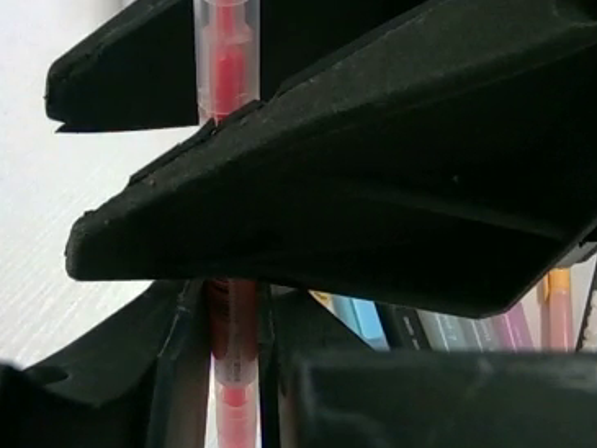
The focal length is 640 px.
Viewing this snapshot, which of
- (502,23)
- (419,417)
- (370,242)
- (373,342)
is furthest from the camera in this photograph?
(373,342)

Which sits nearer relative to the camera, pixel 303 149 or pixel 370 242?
pixel 303 149

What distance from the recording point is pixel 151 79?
113mm

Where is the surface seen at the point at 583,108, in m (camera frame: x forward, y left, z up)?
(0.083, -0.036, 0.015)

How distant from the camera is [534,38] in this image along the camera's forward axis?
0.232 ft

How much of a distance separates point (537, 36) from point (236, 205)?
0.043 meters

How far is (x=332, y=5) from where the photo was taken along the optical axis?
0.376 feet

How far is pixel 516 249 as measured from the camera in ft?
0.363

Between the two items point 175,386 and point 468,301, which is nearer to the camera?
point 175,386

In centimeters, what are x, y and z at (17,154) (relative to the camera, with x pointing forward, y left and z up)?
(39.7, 18.1, 4.5)

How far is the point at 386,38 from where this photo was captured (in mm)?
81

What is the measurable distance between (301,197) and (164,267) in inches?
0.95

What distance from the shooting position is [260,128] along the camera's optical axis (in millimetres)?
84

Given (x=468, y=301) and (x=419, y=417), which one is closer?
(x=419, y=417)

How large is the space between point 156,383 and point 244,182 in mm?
28

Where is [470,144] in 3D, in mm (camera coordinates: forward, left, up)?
(85, -22, 11)

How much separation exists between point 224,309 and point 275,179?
0.039 m

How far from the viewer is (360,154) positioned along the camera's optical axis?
0.275ft

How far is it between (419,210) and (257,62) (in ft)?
0.117

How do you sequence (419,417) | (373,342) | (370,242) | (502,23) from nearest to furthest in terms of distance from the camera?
(419,417)
(502,23)
(370,242)
(373,342)

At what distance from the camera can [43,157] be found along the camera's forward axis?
403 millimetres

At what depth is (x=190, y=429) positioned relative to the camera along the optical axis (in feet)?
0.317
